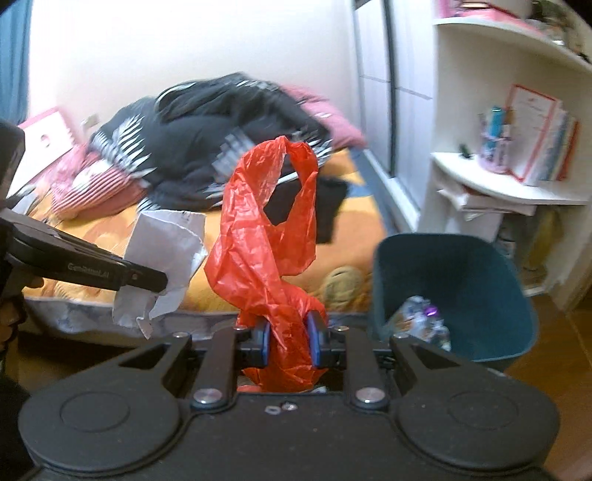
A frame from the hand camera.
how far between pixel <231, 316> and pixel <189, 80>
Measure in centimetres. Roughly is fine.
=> 171 cm
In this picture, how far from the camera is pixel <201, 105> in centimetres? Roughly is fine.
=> 63 cm
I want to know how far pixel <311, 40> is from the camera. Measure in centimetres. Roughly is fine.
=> 135 cm
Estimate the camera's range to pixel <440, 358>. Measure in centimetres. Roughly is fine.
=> 7 cm
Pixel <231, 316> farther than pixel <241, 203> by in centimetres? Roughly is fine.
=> 37 cm
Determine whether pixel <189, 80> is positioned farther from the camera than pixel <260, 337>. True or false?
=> True
